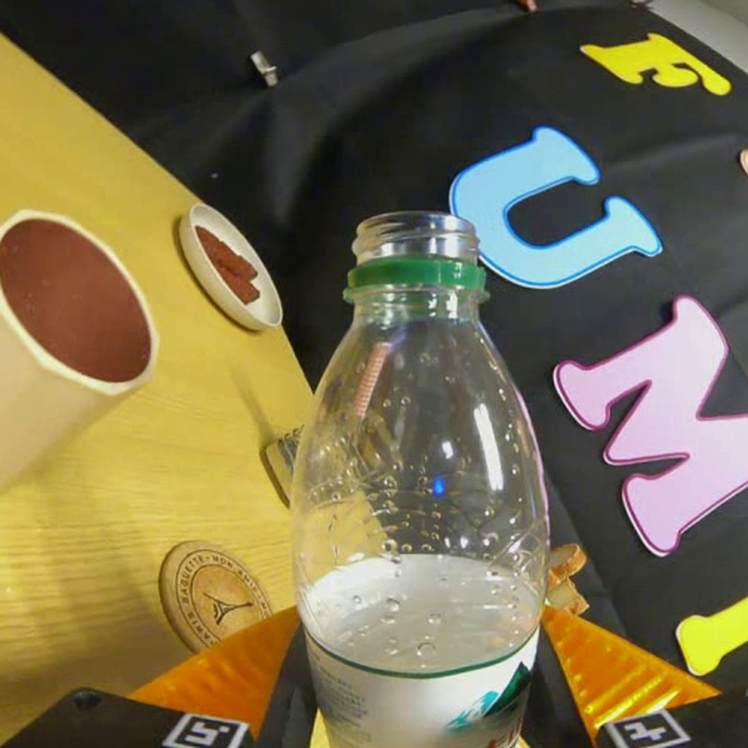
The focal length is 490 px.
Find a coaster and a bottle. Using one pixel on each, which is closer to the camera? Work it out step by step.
Coaster: at (211, 594), depth ≈ 23.5 cm
Bottle: at (422, 446), depth ≈ 9.1 cm
Comparison: 9.1 < 23.5
Answer: bottle
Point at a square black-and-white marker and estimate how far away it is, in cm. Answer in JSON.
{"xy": [205, 735], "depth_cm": 6.0}
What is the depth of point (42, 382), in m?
0.10
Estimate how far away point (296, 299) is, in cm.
76.1
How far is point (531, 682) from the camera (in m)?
0.10
